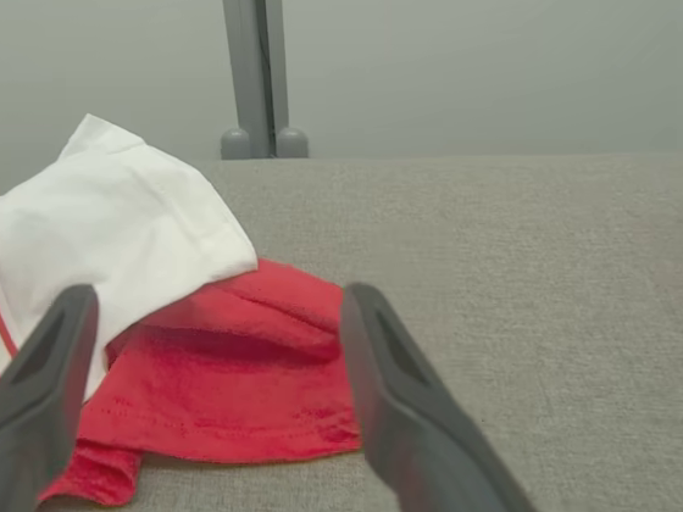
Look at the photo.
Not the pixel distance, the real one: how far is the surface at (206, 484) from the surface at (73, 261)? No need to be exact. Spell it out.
Eleven centimetres.
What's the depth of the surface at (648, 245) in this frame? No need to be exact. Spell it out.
Thirty-five centimetres.
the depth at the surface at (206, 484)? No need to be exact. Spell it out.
Twenty-two centimetres.
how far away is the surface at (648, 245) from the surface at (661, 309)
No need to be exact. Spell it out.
Five centimetres.
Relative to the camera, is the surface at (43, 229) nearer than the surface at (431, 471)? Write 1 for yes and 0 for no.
0
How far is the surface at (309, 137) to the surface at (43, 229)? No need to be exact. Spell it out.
Fifty-six centimetres.
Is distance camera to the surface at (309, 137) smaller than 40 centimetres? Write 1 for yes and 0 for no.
0
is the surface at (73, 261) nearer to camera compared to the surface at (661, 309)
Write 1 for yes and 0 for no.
1
